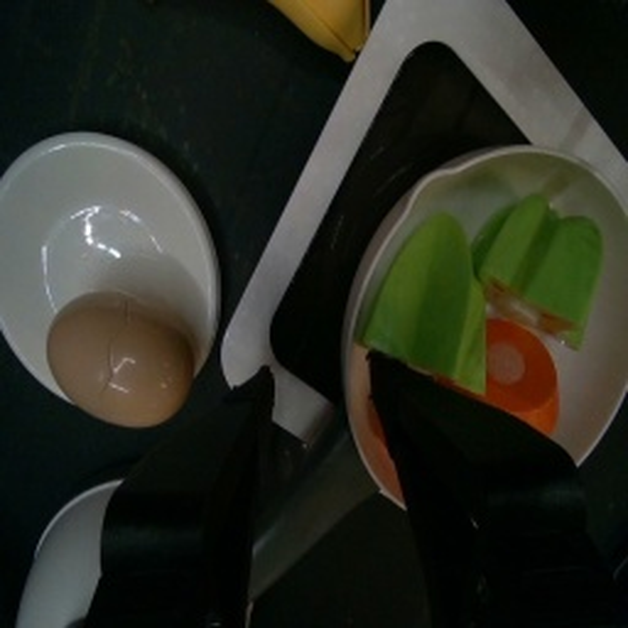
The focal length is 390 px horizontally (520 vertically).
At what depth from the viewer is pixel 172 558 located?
69 millimetres

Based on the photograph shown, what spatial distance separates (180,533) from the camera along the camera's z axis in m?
0.069

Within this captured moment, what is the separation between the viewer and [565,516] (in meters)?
0.072

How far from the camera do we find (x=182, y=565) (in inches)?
2.73
